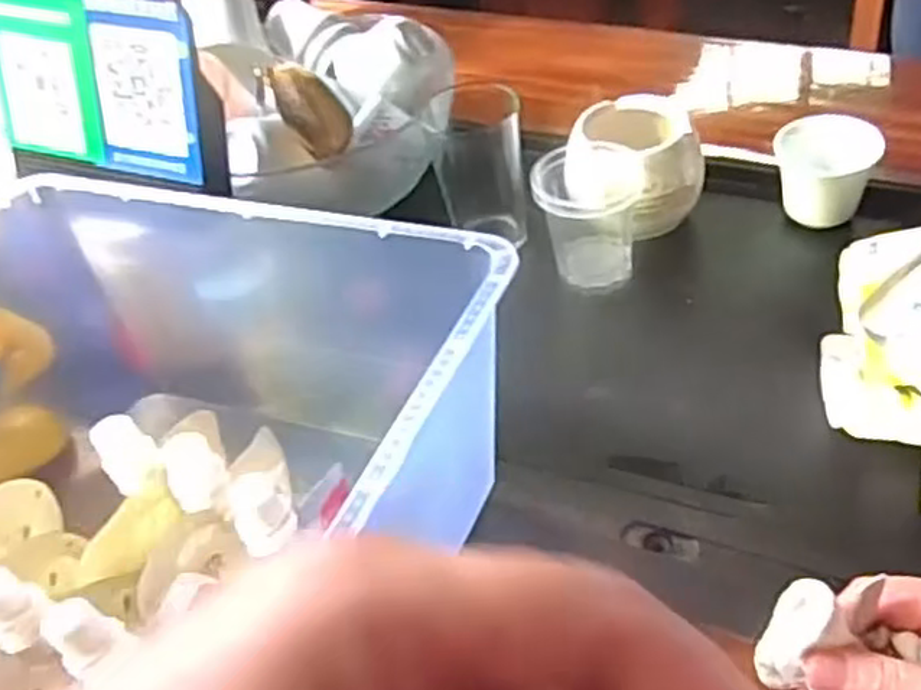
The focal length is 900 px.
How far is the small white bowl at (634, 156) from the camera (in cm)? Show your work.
Edges: (636, 94), (636, 241)
True size ≈ 10.7 cm
Apparent size = 241 − 94 = 147 px
Distance = focal length × true size / apparent size = 900 × 10.7 / 147 = 65.5 cm
